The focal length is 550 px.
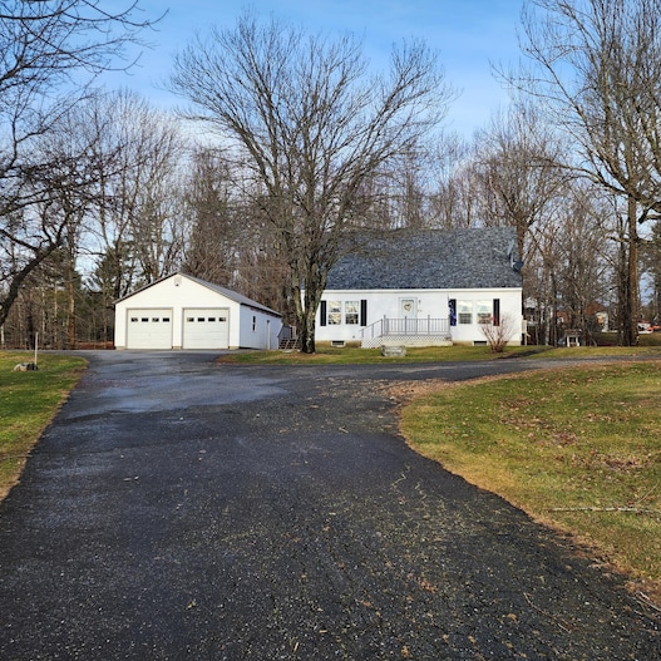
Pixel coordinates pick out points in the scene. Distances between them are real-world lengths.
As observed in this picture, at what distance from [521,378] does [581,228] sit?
26.2 metres

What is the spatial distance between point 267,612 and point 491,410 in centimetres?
638

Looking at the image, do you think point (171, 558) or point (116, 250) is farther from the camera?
point (116, 250)

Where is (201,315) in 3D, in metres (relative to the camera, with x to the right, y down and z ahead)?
(-6.98, -0.82, 30.23)

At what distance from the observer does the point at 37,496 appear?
17.0 ft

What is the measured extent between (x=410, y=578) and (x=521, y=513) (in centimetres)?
164

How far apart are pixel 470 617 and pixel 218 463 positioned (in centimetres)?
373

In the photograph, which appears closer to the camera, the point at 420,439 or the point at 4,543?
the point at 4,543

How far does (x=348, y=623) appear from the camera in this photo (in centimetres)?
285

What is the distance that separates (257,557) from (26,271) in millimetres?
12117

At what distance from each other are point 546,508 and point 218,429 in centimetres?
464

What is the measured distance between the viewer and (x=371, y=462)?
19.8 feet

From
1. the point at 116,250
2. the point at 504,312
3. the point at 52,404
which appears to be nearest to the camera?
the point at 52,404

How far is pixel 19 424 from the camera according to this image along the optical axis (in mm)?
8505

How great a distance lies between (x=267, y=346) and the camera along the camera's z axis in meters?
34.8

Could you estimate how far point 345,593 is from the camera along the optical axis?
316cm

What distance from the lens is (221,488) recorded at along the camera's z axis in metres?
5.19

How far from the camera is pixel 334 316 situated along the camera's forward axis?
28169 mm

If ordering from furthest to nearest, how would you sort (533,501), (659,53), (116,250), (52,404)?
(116,250) > (659,53) > (52,404) > (533,501)

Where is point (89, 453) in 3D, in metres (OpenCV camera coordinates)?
(-2.89, 1.48, 6.76)

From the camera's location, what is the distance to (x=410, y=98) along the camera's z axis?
1968 centimetres

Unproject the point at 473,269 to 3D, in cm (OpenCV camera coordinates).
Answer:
(726, -312, 2770)

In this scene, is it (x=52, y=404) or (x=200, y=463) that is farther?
(x=52, y=404)
